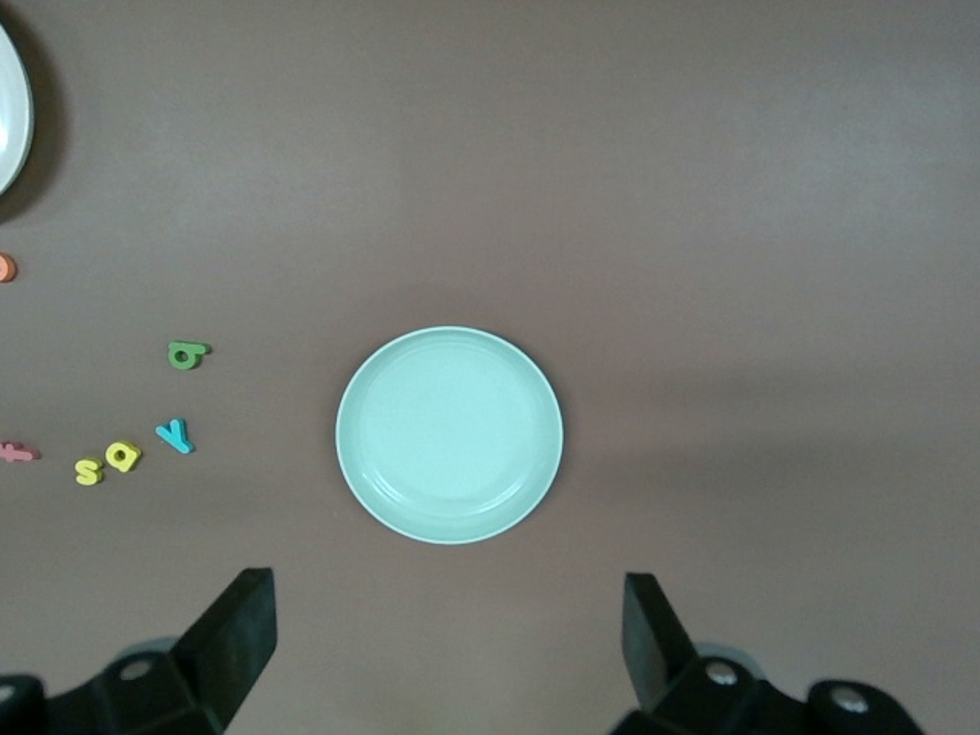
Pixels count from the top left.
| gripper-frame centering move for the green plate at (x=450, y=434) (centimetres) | left: 2.5; down: 4.2 |
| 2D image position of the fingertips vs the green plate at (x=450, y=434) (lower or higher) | lower |
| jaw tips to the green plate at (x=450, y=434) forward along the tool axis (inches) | 14.7 |
